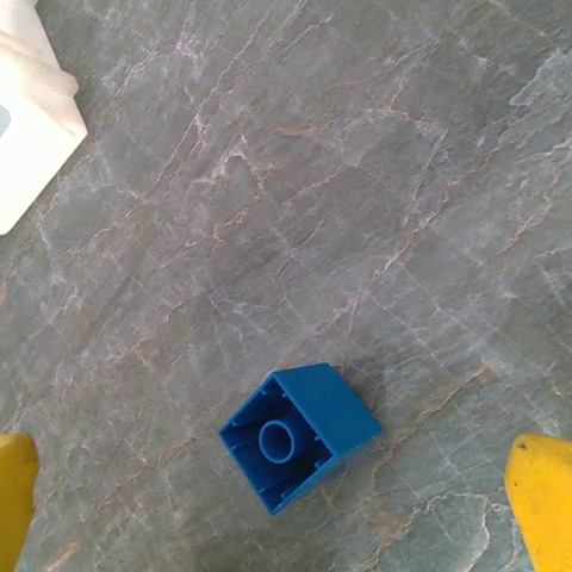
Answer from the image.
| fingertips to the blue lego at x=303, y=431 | 2.2in |
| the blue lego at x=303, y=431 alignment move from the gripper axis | 0.4in to the right; 1.3in down |
